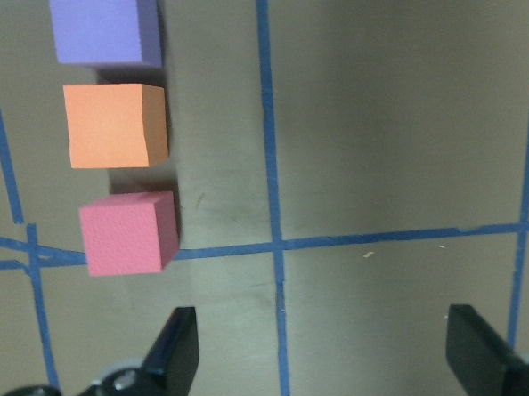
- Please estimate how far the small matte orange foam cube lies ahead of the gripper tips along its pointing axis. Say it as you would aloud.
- Seven inches
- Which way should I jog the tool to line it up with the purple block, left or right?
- Left
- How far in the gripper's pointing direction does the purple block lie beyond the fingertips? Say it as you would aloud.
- Six inches
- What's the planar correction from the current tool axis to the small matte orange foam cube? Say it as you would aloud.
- Six inches left, then three inches up
